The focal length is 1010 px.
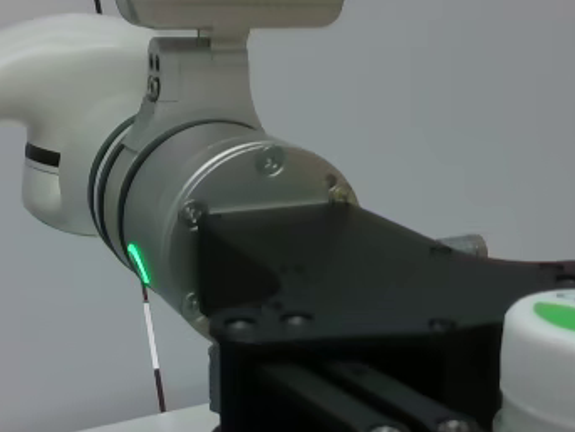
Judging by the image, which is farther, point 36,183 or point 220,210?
point 36,183

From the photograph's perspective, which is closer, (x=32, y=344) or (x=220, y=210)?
(x=220, y=210)

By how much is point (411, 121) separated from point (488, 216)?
107 millimetres

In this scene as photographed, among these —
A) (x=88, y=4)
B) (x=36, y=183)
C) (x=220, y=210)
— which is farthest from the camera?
(x=88, y=4)

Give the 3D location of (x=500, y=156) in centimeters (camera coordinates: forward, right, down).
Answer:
(83.3, 17.5, -4.9)

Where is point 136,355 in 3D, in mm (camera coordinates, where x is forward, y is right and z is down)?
(805, -119, 111)

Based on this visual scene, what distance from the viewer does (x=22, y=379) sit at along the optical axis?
0.787m

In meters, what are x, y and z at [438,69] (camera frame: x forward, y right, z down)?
(0.806, 0.120, -0.117)

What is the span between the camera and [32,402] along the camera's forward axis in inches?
31.21

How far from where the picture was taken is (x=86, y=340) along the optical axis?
792mm

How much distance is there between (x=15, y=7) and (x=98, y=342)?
0.260 metres

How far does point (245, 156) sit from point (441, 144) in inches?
22.06

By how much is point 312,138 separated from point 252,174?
0.520 m

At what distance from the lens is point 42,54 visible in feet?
1.156

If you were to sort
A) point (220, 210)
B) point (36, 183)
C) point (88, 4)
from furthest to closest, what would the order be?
point (88, 4), point (36, 183), point (220, 210)

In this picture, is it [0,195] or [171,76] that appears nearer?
[171,76]

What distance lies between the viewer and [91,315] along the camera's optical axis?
789 millimetres

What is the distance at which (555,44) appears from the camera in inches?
32.33

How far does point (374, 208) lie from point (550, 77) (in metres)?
0.179

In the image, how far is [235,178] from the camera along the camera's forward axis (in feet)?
0.911

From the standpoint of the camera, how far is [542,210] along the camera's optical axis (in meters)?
0.851

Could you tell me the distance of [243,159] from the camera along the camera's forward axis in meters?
0.278

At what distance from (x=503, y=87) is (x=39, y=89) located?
53.9 centimetres
